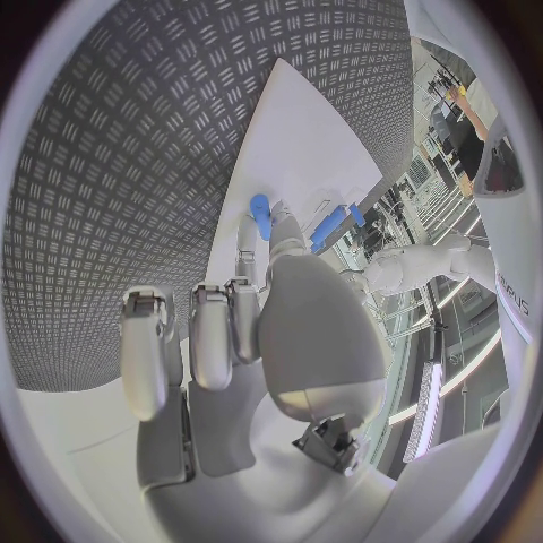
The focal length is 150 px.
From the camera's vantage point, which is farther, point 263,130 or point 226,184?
point 226,184

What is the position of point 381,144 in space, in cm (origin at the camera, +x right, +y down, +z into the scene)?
(18.1, -15.8, 16.5)

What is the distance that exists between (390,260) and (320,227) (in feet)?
1.025

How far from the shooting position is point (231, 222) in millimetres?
138

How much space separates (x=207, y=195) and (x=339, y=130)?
12.8 cm

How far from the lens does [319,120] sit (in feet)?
0.304

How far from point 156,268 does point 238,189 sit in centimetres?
9.6

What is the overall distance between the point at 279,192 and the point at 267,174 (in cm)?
2.9

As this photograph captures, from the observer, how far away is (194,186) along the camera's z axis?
87 millimetres

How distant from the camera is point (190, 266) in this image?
15.8 centimetres

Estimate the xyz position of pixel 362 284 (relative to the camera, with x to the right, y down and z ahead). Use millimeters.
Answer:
(289, 34, 402)

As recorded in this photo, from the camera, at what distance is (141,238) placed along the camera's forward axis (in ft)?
0.284

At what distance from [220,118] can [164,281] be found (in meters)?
0.140

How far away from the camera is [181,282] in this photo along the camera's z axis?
17.0 centimetres

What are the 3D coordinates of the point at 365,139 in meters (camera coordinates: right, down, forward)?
(0.127, -0.133, 0.141)

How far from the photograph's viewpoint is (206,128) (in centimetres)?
6.3

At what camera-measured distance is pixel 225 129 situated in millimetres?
70

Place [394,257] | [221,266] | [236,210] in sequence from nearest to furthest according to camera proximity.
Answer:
1. [236,210]
2. [221,266]
3. [394,257]

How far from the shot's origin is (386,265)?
36.3cm

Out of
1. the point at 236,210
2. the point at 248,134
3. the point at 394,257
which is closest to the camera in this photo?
the point at 248,134

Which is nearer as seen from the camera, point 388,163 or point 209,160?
point 209,160

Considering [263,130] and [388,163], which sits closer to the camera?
[263,130]

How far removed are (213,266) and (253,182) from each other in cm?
10.7
